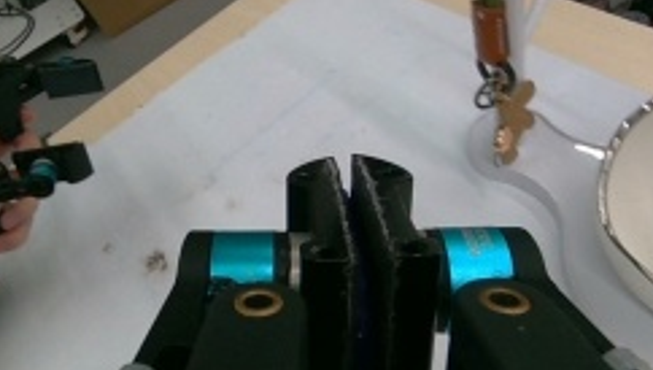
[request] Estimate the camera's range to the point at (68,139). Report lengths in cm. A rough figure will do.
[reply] 60
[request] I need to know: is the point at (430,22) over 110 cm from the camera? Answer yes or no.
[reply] No
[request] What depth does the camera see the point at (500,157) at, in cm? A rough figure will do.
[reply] 38
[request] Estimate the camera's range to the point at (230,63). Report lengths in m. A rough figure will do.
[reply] 0.57
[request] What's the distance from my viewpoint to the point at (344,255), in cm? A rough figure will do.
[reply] 8
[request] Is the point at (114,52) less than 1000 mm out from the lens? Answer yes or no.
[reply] No
